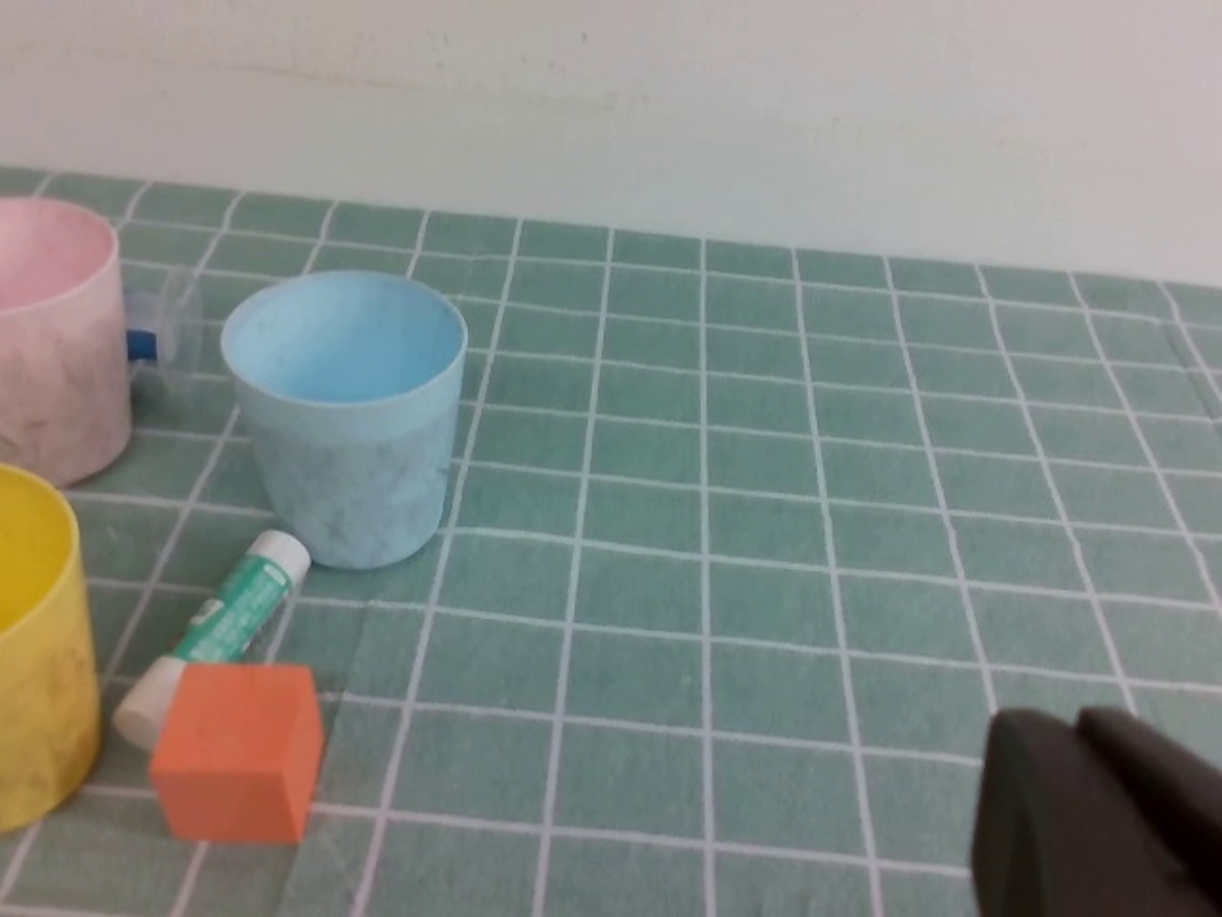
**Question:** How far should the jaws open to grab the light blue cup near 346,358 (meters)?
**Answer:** About 0.07 m across.

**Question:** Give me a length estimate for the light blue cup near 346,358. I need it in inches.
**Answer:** Estimated 4 in.

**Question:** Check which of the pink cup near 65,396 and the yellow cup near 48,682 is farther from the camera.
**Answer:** The pink cup is the more distant one.

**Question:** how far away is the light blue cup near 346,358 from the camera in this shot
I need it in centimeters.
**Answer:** Around 42 cm.

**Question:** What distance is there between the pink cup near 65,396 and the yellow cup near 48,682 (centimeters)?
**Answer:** Approximately 14 cm.

